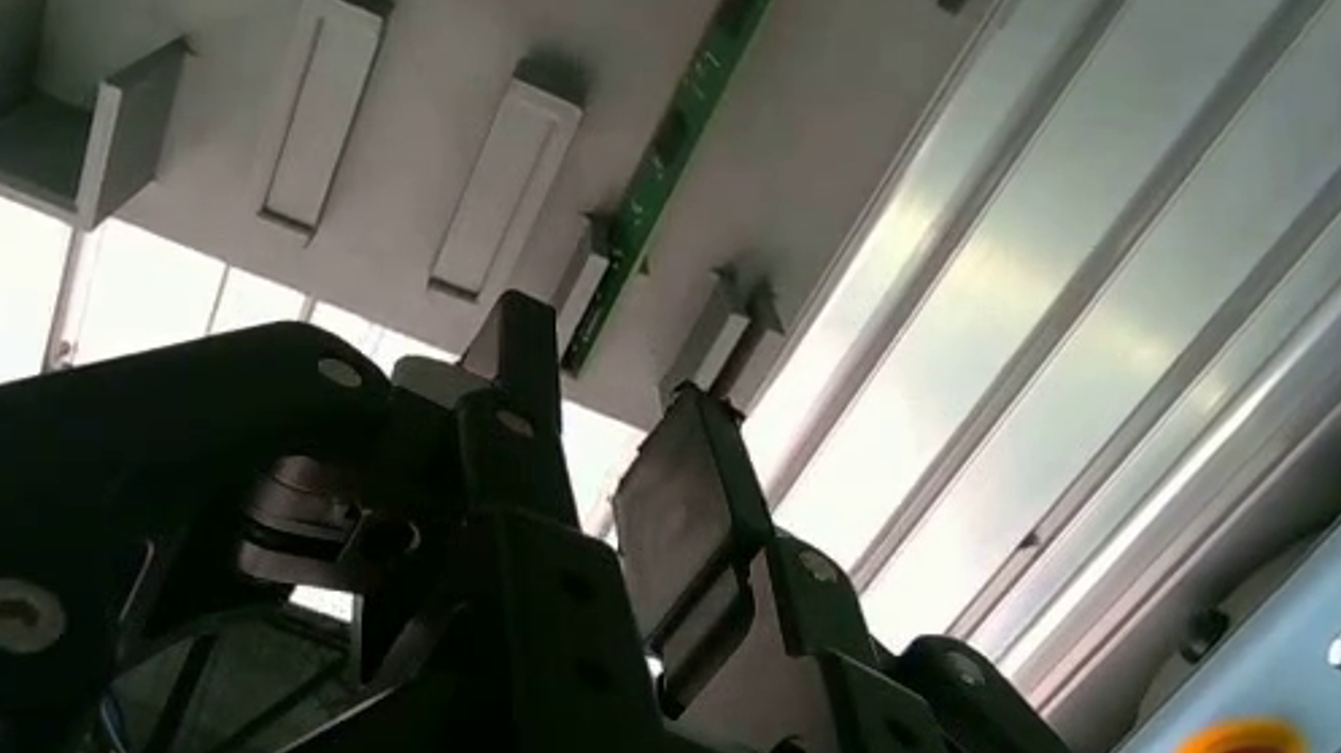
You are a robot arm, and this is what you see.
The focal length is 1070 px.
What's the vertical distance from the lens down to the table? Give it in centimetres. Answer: It's 26.1 centimetres up.
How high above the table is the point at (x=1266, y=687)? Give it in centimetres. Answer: Its height is 4.1 centimetres.
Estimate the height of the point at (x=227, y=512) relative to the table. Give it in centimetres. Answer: It's 17.6 centimetres up.
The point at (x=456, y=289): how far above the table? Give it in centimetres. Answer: It's 1.8 centimetres up.
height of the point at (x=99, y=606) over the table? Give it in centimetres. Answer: It's 20.5 centimetres up.
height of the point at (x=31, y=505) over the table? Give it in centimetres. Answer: It's 19.8 centimetres up.
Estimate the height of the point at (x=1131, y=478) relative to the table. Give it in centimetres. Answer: Its height is 0.0 centimetres.
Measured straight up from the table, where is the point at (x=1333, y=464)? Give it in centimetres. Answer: Its height is 0.0 centimetres.
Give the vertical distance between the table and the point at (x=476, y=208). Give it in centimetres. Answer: It's 1.8 centimetres up.
